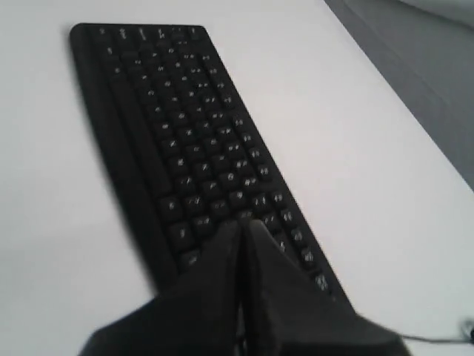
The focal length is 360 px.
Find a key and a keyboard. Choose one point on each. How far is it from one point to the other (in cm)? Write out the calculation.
Key: pixel (180, 236), depth ≈ 27.0 cm
Keyboard: pixel (191, 167), depth ≈ 30.5 cm
Gap across the image ≈ 5.1 cm
Depth gap = 30.5 - 27.0 = 3.5 cm
Total distance = √(gap across the image² + depth gap²) = √(5.1² + 3.5²) = 6.2 cm
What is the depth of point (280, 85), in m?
0.443
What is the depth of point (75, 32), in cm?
33.8
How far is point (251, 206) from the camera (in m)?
0.307
